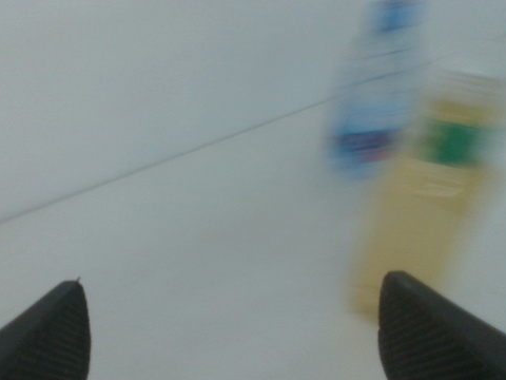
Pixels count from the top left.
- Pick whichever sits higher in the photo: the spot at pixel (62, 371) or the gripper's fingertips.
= the gripper's fingertips
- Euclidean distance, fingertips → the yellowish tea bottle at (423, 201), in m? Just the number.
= 0.234
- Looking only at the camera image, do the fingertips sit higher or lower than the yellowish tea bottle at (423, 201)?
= lower
